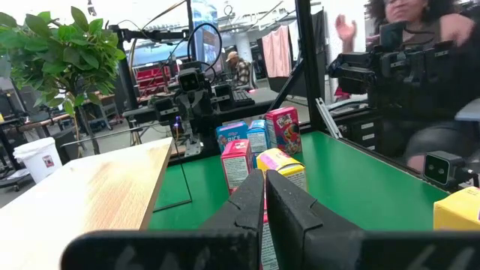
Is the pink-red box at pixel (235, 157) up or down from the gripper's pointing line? To aim directly at the pink-red box at pixel (235, 157), the end effector must shift, in its own frame, down.
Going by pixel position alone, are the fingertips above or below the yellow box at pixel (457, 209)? The fingertips appear above the yellow box at pixel (457, 209) in the shot.
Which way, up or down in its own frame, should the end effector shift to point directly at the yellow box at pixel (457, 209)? For pointing at the yellow box at pixel (457, 209), the required vertical shift in the gripper's frame is down.
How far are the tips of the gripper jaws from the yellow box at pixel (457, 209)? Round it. From the fingertips, the distance to the yellow box at pixel (457, 209) comes to 0.17 m.
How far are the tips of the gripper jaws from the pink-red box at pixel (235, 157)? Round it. From the fingertips, the distance to the pink-red box at pixel (235, 157) comes to 0.28 m.
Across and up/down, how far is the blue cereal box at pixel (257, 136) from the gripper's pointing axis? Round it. The alignment correction needed for the blue cereal box at pixel (257, 136) in gripper coordinates is 0.02 m right and 0.11 m down.
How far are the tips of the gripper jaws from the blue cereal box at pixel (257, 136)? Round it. From the fingertips, the distance to the blue cereal box at pixel (257, 136) comes to 0.39 m.
